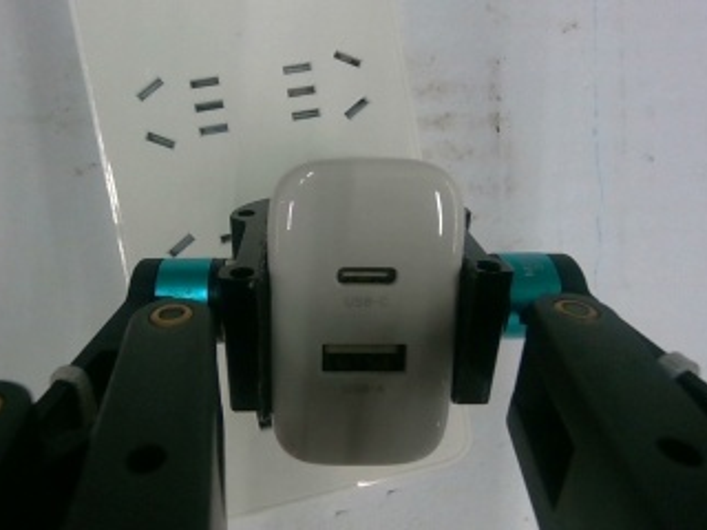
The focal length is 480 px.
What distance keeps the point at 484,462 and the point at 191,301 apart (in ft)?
0.457

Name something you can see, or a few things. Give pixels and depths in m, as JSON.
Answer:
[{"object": "power strip", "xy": [246, 122], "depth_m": 0.127}, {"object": "charger", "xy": [363, 321], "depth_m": 0.089}]

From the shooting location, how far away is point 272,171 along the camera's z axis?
0.129 meters

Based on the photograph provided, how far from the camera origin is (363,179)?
87 mm

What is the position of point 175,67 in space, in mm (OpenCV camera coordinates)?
(-47, -52, 123)

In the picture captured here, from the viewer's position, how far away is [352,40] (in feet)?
0.435

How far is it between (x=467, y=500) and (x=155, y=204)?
0.480 feet

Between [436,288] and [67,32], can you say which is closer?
[436,288]

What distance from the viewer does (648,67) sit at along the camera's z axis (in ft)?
0.613

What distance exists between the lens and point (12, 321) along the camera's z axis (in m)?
0.141

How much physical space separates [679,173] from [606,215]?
0.034m

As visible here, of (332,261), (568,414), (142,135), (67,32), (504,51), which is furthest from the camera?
(504,51)

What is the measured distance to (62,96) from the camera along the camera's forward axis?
143 mm

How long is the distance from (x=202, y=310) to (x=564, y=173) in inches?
5.92

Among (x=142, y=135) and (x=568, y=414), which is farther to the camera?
(x=142, y=135)

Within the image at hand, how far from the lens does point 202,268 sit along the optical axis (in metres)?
0.089

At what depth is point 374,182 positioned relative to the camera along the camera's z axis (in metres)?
0.087

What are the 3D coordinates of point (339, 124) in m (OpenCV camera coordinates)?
(-0.004, -0.039, 0.132)
